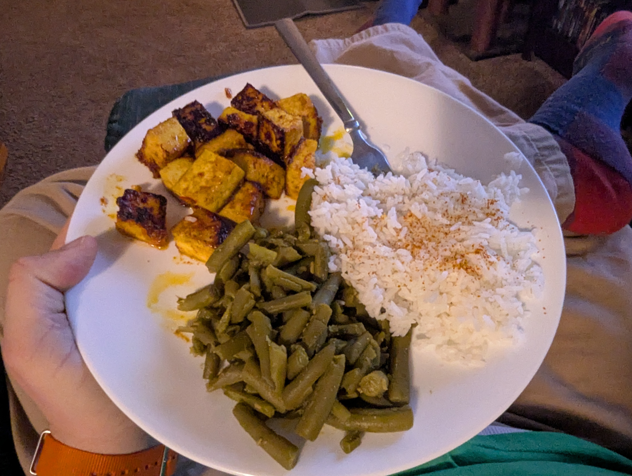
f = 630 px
What would you say the width of the green bean at column 376, row 419 is? Answer: 0.011 meters
How long is the cut green bean at column 321, row 400, as best you can tell? Answer: 0.042 meters
Test: the charred tofu piece at column 209, row 181 width greater than 0.02 meters? (yes/no) Answer: yes
